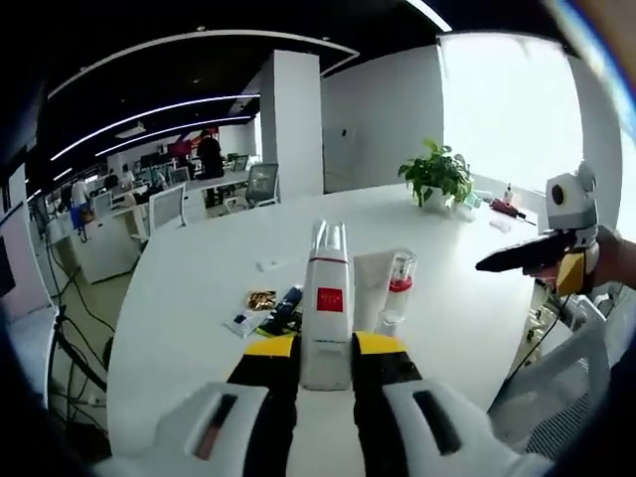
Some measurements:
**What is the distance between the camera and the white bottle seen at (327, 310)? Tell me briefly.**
The depth is 4.3 inches.

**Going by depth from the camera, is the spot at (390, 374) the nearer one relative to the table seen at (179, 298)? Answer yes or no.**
Yes.

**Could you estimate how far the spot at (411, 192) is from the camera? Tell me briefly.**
Depth: 53.0 inches.

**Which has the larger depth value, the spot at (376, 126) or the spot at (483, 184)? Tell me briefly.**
The spot at (376, 126) is the farther one.

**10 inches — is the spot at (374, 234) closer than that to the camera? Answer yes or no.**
No.

